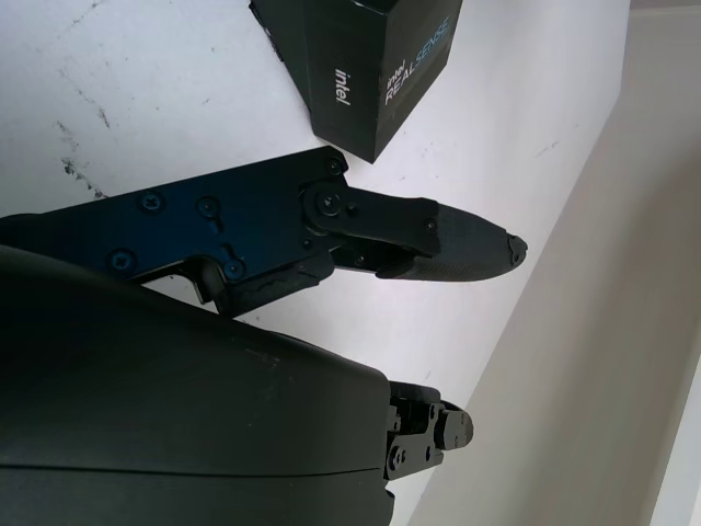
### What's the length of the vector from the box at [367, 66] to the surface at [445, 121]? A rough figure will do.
0.19 m

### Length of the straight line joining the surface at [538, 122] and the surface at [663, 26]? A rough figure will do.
1.02 m

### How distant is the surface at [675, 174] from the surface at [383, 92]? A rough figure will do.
1.12 m

